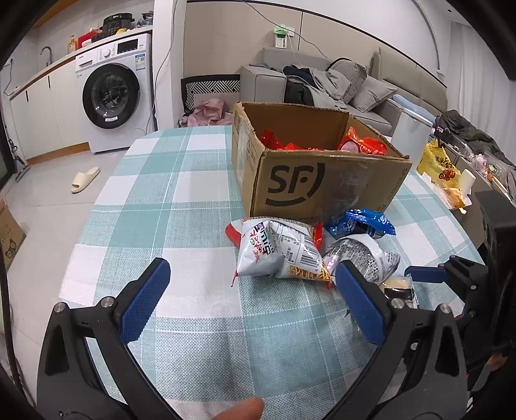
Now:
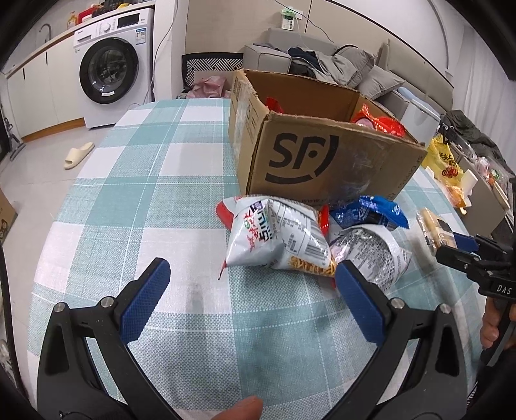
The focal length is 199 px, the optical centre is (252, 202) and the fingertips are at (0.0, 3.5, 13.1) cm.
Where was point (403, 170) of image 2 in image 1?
[389, 183]
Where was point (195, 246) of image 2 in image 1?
[210, 262]
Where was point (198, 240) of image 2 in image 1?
[212, 257]
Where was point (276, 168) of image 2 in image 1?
[274, 194]
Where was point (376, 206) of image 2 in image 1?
[363, 218]
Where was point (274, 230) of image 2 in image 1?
[275, 245]
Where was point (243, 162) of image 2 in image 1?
[246, 189]
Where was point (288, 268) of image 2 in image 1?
[288, 276]
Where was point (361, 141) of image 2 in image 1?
[345, 164]
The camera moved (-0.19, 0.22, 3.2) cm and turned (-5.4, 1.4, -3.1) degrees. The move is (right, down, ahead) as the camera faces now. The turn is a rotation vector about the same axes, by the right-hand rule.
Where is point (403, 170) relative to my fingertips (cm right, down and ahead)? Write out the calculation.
Match in image 1: (389, 183)
Lens distortion: too large to triangulate
Depth by eye ~ 17.5 cm
Right of the camera ~ 17.1 cm
Down from the camera ~ -3.6 cm
Offset = (right, down, depth) - fingertips = (17.1, -3.6, 17.5) - (0.0, 3.5, 13.1) = (17.1, -7.1, 4.4) cm
Between the fingers? no
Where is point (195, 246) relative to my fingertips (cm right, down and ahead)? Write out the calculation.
Match in image 1: (210, 262)
Lens distortion: small
Corrected for the turn = (210, 262) rotated by (5.4, -1.4, 3.1) degrees = (203, 240)
Disparity in x = 203 - 195 = 8 px, too small to triangulate
Depth by eye ~ 16.5 cm
Right of the camera ~ -4.9 cm
Down from the camera ~ 3.8 cm
Offset = (right, down, depth) - fingertips = (-4.9, 3.8, 16.5) - (0.0, 3.5, 13.1) = (-4.9, 0.3, 3.4) cm
Between the fingers? no
